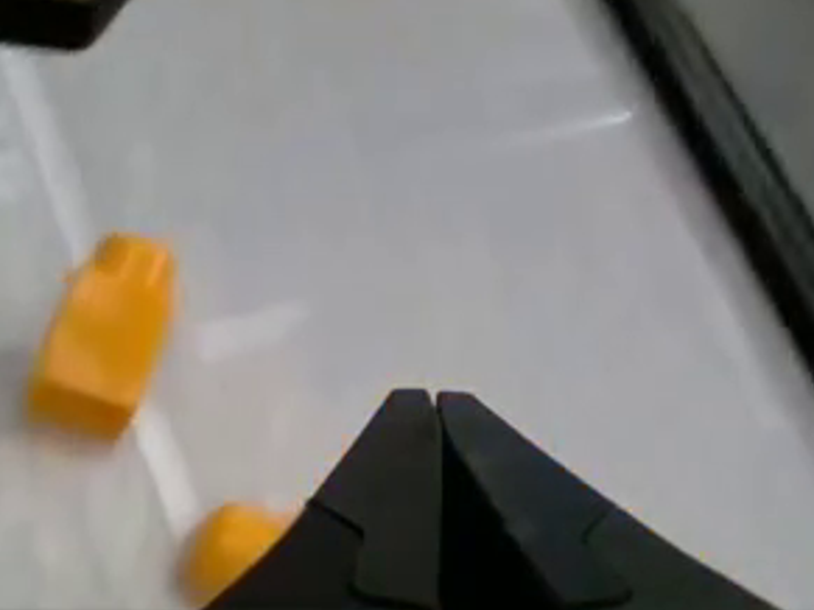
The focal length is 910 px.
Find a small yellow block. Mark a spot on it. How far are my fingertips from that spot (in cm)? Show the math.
Where the fingertips would meet: pixel (421, 447), depth: about 10.9 cm
Small yellow block: pixel (107, 331), depth: about 25.9 cm
Forward = object depth - fingertip depth = 25.9 - 10.9 = 15.0 cm
Right of the fingertips: about -7.5 cm
Down from the fingertips: about -0.7 cm
Total distance = sqrt(forward^2 + right^2 + down^2) = sqrt(15.0^2 + (-7.5)^2 + (-0.7)^2) = 16.8 cm
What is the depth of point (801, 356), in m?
0.40
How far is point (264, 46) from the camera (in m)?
0.37
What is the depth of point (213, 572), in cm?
25.9
